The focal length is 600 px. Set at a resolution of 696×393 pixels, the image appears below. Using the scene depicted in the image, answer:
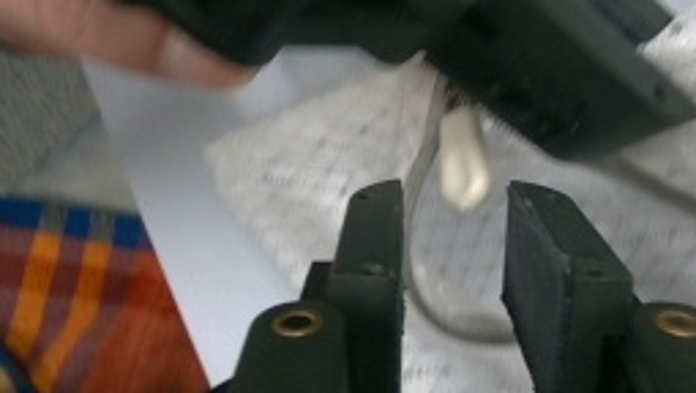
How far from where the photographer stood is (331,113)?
168mm

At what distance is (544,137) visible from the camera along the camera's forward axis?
81mm

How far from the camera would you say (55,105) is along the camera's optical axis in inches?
48.69

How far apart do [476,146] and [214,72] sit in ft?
0.179

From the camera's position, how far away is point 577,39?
69 mm

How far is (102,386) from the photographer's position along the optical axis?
0.251m

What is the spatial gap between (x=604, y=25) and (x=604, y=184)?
78mm

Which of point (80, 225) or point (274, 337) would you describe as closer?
point (274, 337)

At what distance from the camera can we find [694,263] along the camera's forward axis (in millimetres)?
129

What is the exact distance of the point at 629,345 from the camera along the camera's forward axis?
0.068 meters

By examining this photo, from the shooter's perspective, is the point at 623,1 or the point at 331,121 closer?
the point at 623,1

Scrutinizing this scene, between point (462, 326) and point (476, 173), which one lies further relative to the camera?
point (462, 326)

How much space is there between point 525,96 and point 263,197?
10.8 cm

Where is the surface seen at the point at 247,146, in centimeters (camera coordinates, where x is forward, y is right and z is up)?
(18.0, -2.9, 1.5)

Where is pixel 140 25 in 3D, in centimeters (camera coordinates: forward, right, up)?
(8.3, -2.8, 2.3)

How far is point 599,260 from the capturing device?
75 millimetres

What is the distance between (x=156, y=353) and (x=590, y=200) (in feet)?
0.618

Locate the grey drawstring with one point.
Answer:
[424,151]
